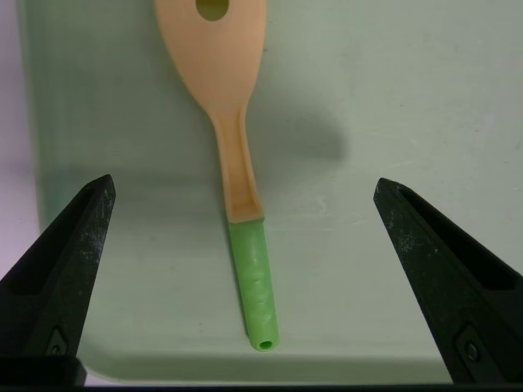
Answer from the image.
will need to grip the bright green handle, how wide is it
0.014 meters
